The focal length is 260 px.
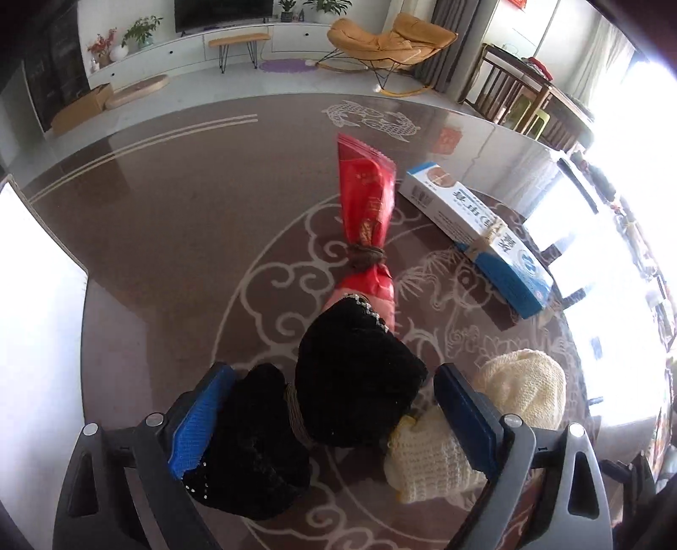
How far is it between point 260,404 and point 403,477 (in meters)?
0.07

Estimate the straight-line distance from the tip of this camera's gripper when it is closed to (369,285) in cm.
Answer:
4.3

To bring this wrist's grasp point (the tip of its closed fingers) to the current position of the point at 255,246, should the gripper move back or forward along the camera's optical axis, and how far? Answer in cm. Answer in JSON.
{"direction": "forward", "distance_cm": 2.2}

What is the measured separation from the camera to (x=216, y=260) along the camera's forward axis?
0.14 meters

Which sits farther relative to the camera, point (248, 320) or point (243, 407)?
point (248, 320)

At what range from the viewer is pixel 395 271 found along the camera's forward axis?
159 millimetres

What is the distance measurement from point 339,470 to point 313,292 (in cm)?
9.6

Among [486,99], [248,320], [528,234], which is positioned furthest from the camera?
[486,99]

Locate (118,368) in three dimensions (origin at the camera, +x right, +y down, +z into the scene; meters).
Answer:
(-0.123, 0.043, 0.107)

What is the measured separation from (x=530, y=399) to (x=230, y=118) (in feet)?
1.09

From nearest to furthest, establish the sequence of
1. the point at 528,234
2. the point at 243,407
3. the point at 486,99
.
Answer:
the point at 243,407 < the point at 528,234 < the point at 486,99

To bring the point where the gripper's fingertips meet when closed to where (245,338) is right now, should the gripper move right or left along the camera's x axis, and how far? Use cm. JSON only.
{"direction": "left", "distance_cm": 4.5}

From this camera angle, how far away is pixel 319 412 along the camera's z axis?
0.303 feet

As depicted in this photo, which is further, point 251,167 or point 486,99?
point 486,99

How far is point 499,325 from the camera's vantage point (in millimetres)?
155

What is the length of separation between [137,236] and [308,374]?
15.5 cm

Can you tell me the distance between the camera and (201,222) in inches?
6.10

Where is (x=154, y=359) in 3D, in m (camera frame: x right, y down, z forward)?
(-0.097, 0.036, 0.114)

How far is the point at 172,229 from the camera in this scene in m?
0.15

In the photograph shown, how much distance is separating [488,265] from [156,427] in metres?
0.20

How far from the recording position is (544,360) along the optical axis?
0.09 metres

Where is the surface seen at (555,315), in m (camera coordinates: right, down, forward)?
(0.199, 0.020, 0.169)

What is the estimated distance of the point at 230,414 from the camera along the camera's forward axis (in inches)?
3.66

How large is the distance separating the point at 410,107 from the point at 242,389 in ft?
1.26

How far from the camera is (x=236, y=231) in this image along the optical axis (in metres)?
0.15

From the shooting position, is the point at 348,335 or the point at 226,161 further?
the point at 226,161

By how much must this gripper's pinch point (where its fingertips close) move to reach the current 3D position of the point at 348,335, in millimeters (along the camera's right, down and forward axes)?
(6, -20, -38)
